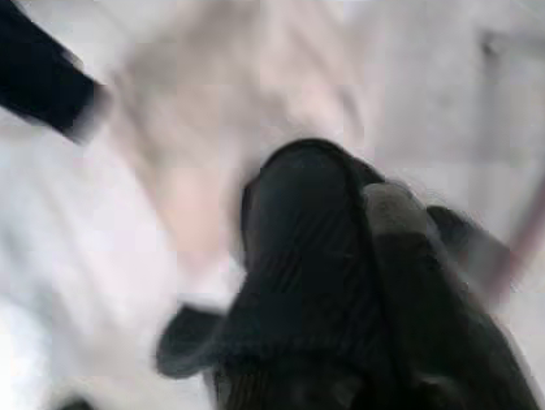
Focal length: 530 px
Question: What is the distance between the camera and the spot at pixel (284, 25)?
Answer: Around 72.6cm.

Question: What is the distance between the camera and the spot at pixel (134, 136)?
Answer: Around 70.8cm.

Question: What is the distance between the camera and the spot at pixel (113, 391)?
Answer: Around 63.5cm.

